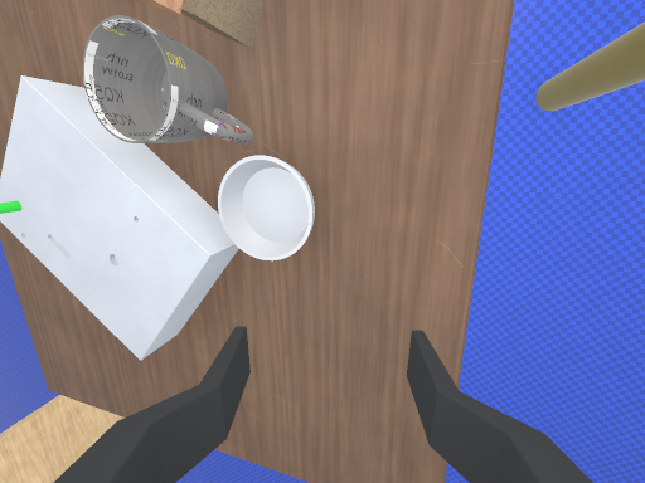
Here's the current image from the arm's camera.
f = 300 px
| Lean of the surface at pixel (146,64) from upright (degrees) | 7 |
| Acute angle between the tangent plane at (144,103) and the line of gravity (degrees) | 7 |
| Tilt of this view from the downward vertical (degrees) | 25 |
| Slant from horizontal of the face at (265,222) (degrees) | 0 |
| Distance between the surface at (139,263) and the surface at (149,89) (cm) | 14 |
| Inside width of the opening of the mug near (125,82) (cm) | 7 |
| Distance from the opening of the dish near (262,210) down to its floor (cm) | 2 |
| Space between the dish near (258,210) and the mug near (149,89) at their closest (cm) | 1 |
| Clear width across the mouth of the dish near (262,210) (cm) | 7 |
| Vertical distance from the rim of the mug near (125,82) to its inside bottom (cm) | 6 |
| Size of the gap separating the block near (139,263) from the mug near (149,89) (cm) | 3 |
